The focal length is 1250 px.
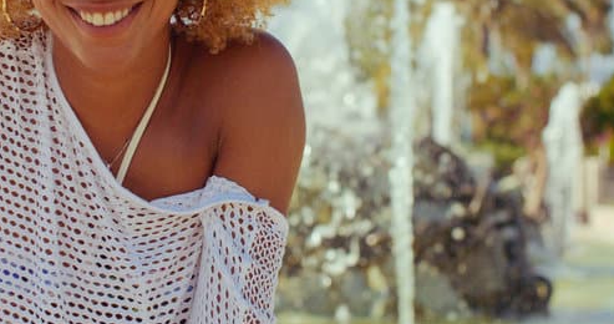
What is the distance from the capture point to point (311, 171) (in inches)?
319

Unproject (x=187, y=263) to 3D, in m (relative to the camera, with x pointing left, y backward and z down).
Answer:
(0.16, -1.63, 0.13)

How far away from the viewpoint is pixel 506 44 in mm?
26437

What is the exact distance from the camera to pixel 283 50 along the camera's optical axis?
1.78 meters

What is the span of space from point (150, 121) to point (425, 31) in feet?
70.3

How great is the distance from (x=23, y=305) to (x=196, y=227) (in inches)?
9.7

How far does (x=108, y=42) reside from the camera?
62.5 inches

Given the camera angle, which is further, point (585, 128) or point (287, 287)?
point (585, 128)

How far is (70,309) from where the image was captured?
1606mm

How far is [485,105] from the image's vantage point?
26946mm

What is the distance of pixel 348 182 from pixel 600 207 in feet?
47.5

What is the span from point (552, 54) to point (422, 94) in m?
9.93

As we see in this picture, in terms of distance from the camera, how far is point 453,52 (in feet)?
75.4

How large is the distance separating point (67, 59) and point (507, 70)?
90.2ft

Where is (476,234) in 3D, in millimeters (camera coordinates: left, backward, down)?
(-1112, -8358, 477)

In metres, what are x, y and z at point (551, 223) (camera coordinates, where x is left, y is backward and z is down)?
(-2.84, -14.85, 0.71)

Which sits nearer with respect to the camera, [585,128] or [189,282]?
[189,282]

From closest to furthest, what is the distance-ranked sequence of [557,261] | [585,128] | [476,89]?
[557,261] → [476,89] → [585,128]

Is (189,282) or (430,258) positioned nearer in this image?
(189,282)

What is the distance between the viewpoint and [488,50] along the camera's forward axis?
25407 mm

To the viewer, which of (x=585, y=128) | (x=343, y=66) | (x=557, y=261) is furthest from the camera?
(x=585, y=128)

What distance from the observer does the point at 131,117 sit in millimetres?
1672

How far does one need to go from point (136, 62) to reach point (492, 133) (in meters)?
28.3
